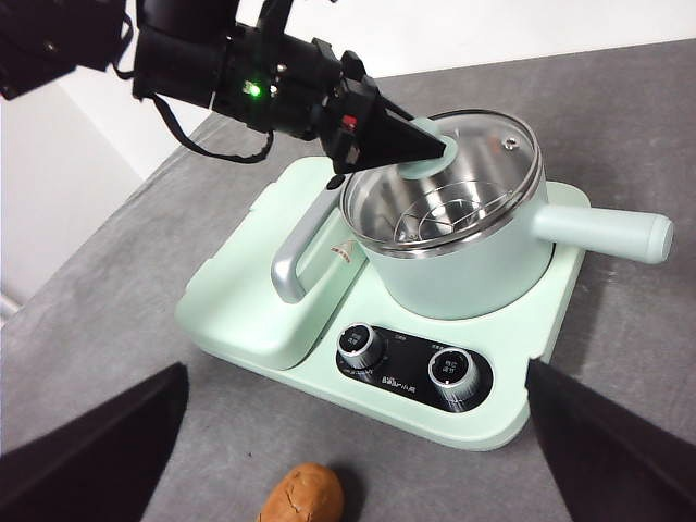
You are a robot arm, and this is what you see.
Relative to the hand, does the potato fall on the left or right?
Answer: left
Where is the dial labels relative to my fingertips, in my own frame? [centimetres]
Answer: right by 3.2 centimetres, down by 15.3 centimetres and forward by 21.4 centimetres
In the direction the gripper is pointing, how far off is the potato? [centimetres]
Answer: 16.9 centimetres
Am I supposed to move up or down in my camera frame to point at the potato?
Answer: down
